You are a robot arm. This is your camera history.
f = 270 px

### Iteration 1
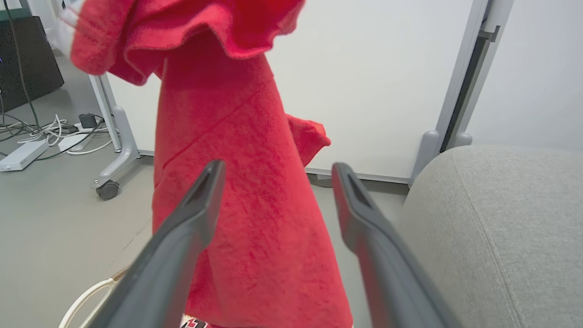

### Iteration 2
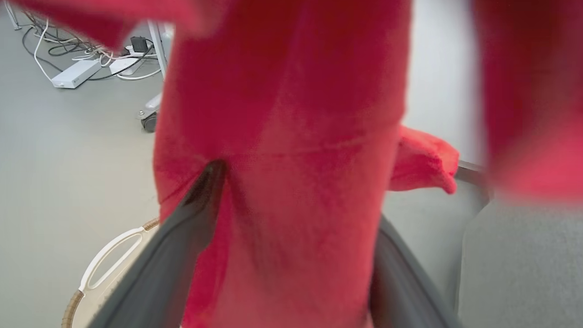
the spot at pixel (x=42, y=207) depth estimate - 24.2 in
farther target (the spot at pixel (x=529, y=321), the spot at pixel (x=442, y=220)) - the spot at pixel (x=442, y=220)
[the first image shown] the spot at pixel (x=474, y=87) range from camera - 25.3 in
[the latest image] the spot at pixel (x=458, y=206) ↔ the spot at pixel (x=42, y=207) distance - 40.2 in
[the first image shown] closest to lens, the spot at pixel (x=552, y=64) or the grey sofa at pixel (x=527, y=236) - the grey sofa at pixel (x=527, y=236)
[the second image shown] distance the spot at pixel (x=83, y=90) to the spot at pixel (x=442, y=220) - 50.0 in
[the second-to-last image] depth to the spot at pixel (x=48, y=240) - 27.4 in
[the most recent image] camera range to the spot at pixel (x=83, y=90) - 38.4 in
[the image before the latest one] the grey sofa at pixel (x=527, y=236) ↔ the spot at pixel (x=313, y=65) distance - 21.4 in
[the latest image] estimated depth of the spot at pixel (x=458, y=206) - 27.0 in
